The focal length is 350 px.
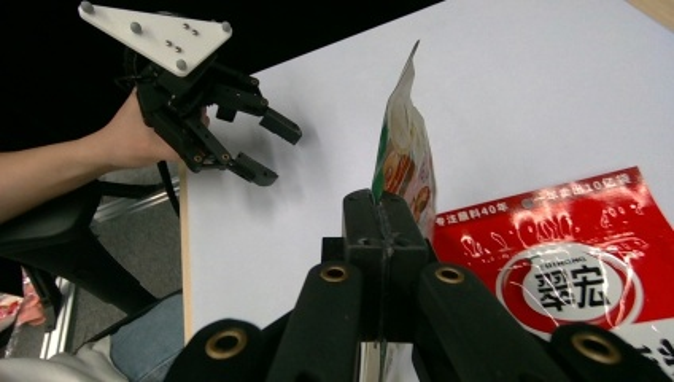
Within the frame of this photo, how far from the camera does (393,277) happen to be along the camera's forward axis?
78 mm

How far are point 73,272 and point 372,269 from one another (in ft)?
1.851

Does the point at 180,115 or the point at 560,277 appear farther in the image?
the point at 180,115

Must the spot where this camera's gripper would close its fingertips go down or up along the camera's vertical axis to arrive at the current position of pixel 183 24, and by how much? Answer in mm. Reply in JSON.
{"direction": "up", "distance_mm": 125}

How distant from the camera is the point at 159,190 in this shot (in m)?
1.314

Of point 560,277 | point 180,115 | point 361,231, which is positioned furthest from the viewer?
point 180,115

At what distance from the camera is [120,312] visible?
1.091m

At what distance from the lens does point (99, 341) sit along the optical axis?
450mm

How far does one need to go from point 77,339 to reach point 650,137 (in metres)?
1.459

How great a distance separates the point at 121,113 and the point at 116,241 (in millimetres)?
1151

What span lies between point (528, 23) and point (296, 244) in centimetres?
34.7

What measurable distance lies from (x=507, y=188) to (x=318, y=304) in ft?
0.868

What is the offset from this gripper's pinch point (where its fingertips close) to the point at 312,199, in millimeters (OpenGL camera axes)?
(-32, -2, -215)

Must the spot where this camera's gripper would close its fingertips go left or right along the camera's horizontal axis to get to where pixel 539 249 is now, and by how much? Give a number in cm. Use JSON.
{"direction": "right", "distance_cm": 13.9}

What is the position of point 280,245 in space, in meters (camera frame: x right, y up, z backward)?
(-0.050, -0.049, -0.310)

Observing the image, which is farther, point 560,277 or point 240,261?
point 240,261

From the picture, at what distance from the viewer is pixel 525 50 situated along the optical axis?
359mm

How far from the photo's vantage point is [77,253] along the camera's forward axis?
0.459m

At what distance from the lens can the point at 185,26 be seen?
24.5 cm

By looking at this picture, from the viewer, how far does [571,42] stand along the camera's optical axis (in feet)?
1.145

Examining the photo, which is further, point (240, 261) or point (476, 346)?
point (240, 261)

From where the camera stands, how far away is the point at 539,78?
335 mm

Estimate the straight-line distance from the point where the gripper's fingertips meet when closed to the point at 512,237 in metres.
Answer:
0.194

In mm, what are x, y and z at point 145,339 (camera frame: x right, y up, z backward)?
(-228, -177, -409)

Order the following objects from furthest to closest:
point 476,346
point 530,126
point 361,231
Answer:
point 530,126 > point 361,231 > point 476,346

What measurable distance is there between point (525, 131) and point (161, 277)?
3.796ft

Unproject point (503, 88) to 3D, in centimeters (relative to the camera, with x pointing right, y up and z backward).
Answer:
(16.4, 10.1, -34.0)
